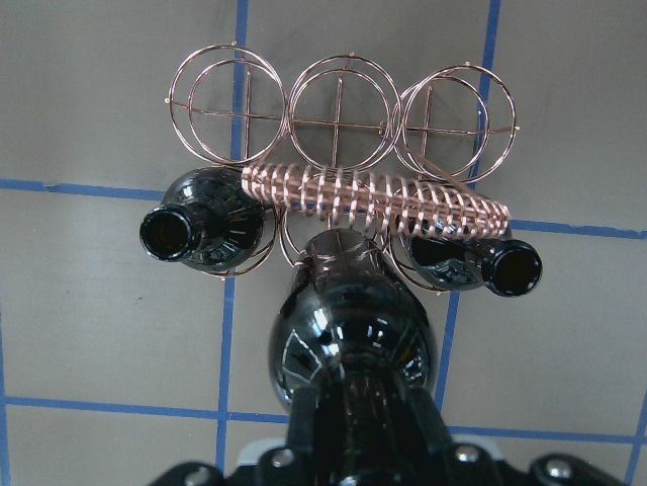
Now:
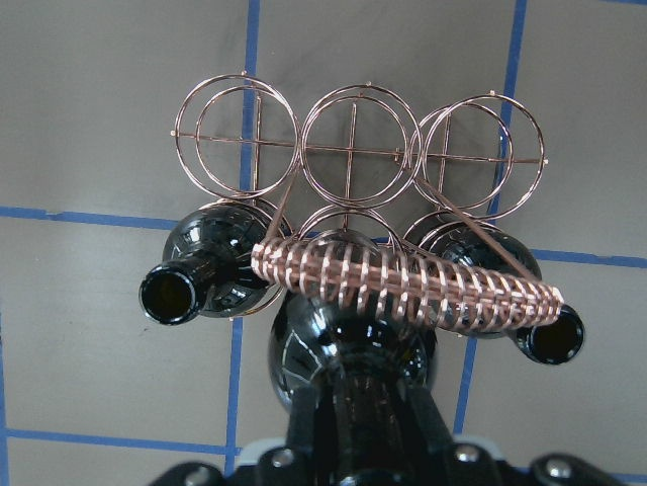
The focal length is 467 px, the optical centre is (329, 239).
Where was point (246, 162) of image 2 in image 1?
[236, 135]
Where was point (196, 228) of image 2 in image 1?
[189, 186]
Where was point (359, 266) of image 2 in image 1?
[334, 184]
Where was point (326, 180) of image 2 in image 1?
[313, 153]
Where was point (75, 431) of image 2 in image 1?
[72, 398]
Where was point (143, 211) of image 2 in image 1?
[137, 182]
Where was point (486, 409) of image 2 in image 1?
[467, 373]
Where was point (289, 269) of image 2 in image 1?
[274, 187]
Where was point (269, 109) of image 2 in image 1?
[258, 84]
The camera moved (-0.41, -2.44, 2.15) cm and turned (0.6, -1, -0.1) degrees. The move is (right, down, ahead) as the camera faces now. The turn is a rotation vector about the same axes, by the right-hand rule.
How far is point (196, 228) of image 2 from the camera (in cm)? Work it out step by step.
In image 1: (189, 186)
Lens distortion: small
Corrected for the turn = (189, 186) rotated by (-0.6, 1, 0.1) degrees = (198, 191)
Parallax in y = 191 − 228 = -37 px
Pixels from centre = 191 − 239 = -48 px
Depth = (focal length × move down − pixels from centre × move ahead) / parallax = (467 × (-2.44) − (-48) × 2.15) / (-37) = (-1139.48 − (-103.2)) / (-37) = -1036.28 / (-37) = 28.0 cm
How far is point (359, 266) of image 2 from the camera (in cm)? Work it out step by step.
In image 1: (334, 184)
Lens distortion: small
Corrected for the turn = (334, 184) rotated by (-0.6, 1, 0.1) degrees = (342, 189)
Parallax in y = 189 − 266 = -77 px
Pixels from centre = 189 − 239 = -50 px
Depth = (focal length × move down − pixels from centre × move ahead) / parallax = (467 × (-2.44) − (-50) × 2.15) / (-77) = (-1139.48 − (-107.5)) / (-77) = -1031.98 / (-77) = 13.4 cm
